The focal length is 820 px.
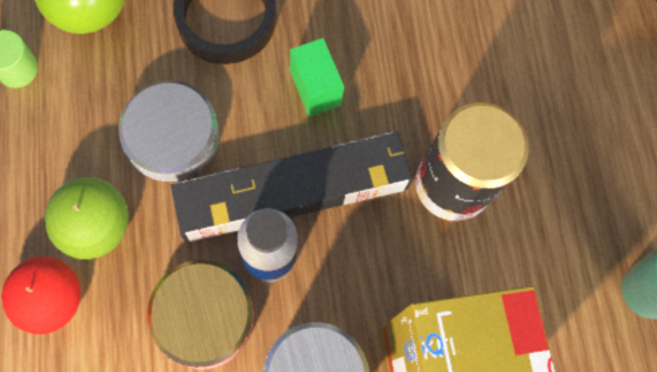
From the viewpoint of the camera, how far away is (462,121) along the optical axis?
61.3 centimetres

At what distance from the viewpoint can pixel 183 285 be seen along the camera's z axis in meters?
0.658

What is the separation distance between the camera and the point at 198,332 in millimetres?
649

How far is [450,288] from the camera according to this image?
0.704m

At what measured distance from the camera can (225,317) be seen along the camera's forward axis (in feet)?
2.144

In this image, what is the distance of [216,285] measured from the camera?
0.659 meters

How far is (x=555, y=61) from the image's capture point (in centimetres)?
76.2

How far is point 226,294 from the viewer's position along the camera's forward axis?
658 mm
